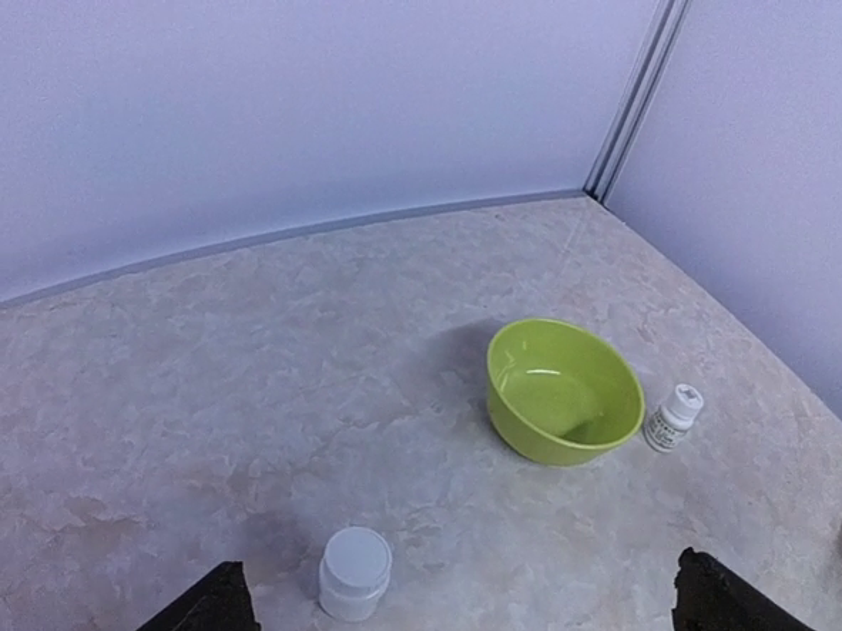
Input: Suppose a leash fixed at the camera lets a toy go as far as the small white bottle at (673, 419) at most. Could the toy get to the round white cap at (356, 556)? Return JSON.
Output: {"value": "yes"}
Input: Would moving the gripper rightward in the image take it from the small white bottle at (673, 419) toward the round white cap at (356, 556)? Return JSON.
Output: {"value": "no"}
Input: Once the picture is given a quarter turn to the left, is the small white bottle at (673, 419) positioned lower or higher than the round white cap at (356, 556)? Return JSON.
Output: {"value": "higher"}
Input: Is it false that the bowl at (564, 395) sits right of the photo's centre? Return JSON.
Output: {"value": "no"}
